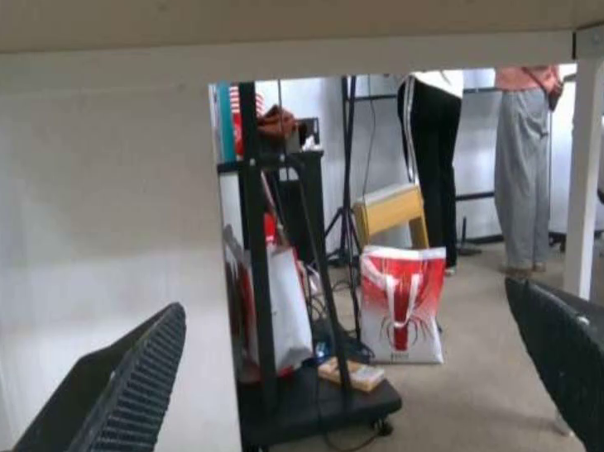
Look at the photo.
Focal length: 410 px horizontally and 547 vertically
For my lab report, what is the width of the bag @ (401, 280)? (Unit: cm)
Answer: 25.4 centimeters.
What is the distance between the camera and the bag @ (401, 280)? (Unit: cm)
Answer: 137.6 centimeters.
